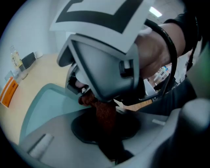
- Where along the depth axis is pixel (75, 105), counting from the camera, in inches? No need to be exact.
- 4 in.
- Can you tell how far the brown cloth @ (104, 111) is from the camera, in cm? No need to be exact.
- The depth is 6 cm.
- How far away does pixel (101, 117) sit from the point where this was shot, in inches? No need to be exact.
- Looks like 2 in.
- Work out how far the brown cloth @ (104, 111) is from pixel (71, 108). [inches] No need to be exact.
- Roughly 3 in in a straight line.
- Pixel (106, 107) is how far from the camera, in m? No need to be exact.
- Depth: 0.06 m.
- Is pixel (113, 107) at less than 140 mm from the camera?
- Yes
